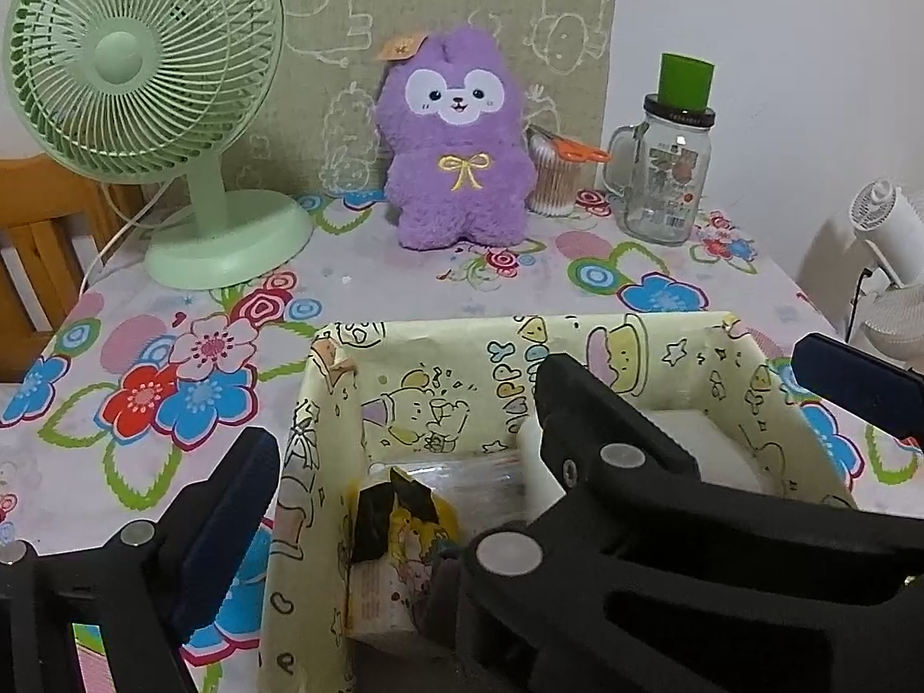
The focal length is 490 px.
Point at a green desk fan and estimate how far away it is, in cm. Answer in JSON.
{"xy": [144, 32], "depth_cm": 22.6}
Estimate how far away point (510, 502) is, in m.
0.219
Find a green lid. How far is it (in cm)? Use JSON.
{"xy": [682, 79], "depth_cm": 36.9}
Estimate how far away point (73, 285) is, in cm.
53.5
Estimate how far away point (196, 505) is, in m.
0.079
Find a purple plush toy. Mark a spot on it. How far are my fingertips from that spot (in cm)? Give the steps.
Where the fingertips would meet: pixel (441, 429), depth ≈ 13.1 cm
Purple plush toy: pixel (448, 111), depth ≈ 40.6 cm
Forward = object depth - fingertip depth = 40.6 - 13.1 = 27.5 cm
Right of the fingertips ≈ 0.5 cm
Down from the fingertips ≈ -20.2 cm
Distance = sqrt(forward^2 + right^2 + down^2) = sqrt(27.5^2 + 0.5^2 + (-20.2)^2) = 34.1 cm
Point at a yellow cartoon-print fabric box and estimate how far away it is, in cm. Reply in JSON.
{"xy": [391, 391], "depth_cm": 21.0}
